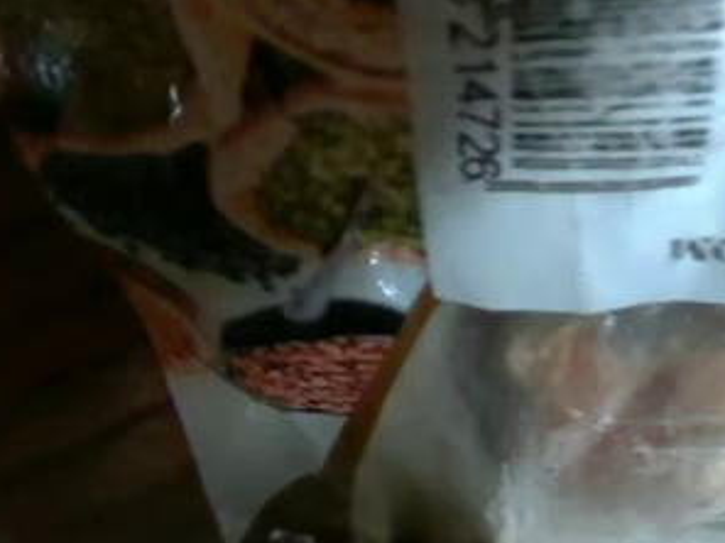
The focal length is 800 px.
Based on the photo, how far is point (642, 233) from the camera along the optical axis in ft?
0.20

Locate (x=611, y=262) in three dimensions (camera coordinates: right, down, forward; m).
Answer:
(0.020, -0.001, 0.062)

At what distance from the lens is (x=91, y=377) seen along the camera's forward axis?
0.227 ft

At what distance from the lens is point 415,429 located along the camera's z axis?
75mm

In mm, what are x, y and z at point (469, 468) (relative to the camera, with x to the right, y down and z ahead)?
(11, 20, 79)

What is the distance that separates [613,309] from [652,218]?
0.55 inches

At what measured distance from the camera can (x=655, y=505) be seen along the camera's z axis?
89 mm

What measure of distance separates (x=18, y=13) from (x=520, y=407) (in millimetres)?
53

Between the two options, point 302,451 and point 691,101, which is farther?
point 302,451

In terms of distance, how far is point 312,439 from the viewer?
0.243ft

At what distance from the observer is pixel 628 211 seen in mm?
59

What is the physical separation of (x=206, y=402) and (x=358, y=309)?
0.053 ft

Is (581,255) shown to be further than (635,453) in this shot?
No

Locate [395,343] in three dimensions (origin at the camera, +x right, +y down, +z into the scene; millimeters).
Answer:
(3, 6, 69)

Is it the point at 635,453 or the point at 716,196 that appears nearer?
the point at 716,196

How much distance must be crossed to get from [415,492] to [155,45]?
4.9 centimetres

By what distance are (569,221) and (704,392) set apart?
1.28 inches

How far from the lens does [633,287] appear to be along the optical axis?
0.06 meters

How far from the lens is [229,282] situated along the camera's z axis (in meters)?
0.06

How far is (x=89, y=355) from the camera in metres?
0.07
